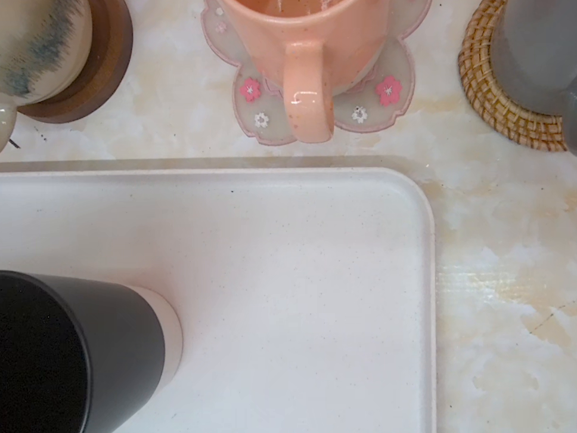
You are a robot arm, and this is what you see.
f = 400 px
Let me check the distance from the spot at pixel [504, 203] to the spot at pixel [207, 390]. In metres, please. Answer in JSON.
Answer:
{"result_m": 0.213}
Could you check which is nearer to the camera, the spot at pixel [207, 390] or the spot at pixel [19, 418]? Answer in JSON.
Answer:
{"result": "spot at pixel [19, 418]"}
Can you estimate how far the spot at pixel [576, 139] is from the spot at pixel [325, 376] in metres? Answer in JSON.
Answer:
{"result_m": 0.180}
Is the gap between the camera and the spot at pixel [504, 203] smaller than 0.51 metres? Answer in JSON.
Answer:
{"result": true}
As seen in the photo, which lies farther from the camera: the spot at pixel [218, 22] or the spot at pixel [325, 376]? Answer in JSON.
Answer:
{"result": "spot at pixel [218, 22]"}
